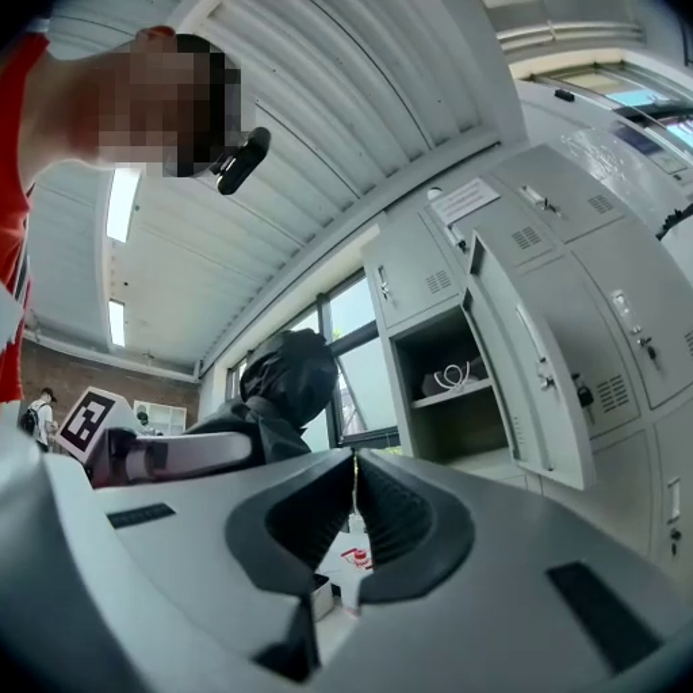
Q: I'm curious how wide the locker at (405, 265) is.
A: 25.5 cm.
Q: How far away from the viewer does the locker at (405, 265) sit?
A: 67.4 cm.
